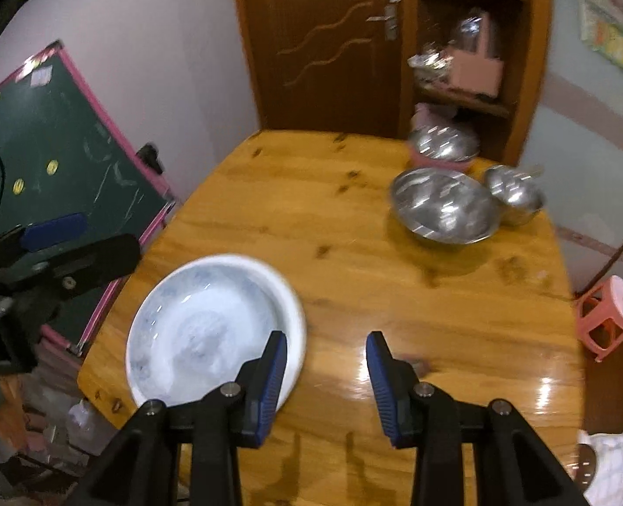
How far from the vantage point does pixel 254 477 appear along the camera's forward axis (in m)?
0.181

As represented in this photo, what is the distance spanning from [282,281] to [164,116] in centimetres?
102.2

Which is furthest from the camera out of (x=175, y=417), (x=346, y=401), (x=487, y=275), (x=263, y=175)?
(x=263, y=175)

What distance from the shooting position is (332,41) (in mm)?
1053

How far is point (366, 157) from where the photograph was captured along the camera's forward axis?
0.485m

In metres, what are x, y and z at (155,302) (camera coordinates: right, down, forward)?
(-0.198, 0.059, 0.294)

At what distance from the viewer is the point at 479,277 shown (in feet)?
0.954

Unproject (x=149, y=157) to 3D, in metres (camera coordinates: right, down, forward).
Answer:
(-0.447, -0.266, 0.603)

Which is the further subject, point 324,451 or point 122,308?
point 122,308

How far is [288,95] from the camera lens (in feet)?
4.536

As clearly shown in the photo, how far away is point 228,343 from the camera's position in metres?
0.263

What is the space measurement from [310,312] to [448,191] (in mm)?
266

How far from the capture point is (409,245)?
0.335m

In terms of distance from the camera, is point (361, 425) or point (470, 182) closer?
point (361, 425)

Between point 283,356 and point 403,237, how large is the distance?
0.280 m

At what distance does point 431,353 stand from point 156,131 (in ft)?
3.806

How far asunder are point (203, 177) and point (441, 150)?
114.6cm

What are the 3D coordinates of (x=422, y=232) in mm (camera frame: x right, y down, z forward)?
(125, -24, 284)

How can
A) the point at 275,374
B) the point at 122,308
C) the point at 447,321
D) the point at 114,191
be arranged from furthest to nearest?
the point at 114,191 > the point at 122,308 > the point at 447,321 > the point at 275,374

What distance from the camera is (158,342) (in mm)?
273

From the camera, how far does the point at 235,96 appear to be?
127.6 cm

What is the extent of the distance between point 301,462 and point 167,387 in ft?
0.517

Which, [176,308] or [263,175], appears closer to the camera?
[176,308]
